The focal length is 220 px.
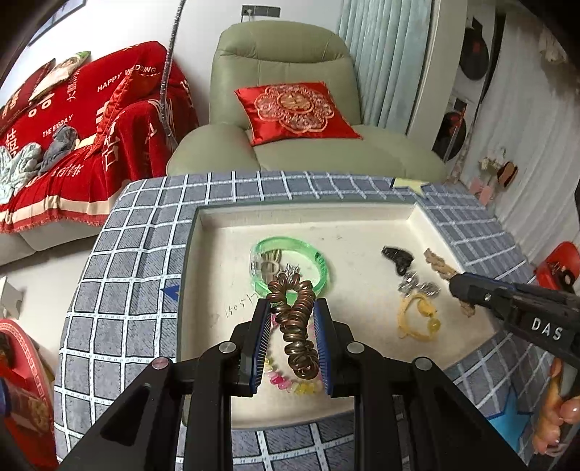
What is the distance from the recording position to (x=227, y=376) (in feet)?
0.216

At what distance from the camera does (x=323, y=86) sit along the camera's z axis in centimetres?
84.5

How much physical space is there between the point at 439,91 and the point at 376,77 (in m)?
0.368

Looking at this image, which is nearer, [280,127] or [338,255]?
[338,255]

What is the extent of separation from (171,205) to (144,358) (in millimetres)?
211

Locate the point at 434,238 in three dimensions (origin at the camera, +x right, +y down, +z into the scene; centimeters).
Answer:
(18.7, -1.2, 25.3)

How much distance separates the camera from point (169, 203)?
0.930 feet

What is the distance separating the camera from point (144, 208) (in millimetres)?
269

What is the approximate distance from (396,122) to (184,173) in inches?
41.00

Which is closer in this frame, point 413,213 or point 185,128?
point 413,213

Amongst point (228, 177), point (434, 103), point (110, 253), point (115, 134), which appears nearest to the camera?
point (110, 253)

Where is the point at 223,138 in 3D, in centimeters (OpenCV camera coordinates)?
(-21.3, -33.9, 61.1)

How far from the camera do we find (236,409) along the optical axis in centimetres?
12.9

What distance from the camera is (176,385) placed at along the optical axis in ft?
0.202

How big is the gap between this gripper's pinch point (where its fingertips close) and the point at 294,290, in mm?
10

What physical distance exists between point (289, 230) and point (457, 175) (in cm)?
246.1

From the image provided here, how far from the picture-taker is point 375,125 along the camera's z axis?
105.1cm

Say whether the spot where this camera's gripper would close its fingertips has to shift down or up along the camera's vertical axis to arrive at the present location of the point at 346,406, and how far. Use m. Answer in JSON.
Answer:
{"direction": "down", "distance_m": 0.087}

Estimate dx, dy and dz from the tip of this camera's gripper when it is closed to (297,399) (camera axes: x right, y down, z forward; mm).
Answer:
(4, 78, 9)

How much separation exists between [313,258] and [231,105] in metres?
0.935

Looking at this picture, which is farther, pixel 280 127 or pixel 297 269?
pixel 280 127

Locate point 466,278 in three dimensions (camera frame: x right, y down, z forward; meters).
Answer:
(0.131, 0.023, 0.131)

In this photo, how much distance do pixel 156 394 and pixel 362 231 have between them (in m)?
0.267

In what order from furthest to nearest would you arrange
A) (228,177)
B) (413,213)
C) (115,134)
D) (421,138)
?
(421,138)
(115,134)
(228,177)
(413,213)

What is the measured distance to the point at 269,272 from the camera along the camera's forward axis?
0.693 ft

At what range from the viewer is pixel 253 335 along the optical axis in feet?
0.279

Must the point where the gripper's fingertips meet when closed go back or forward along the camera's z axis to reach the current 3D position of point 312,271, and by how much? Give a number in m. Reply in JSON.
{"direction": "forward", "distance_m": 0.092}
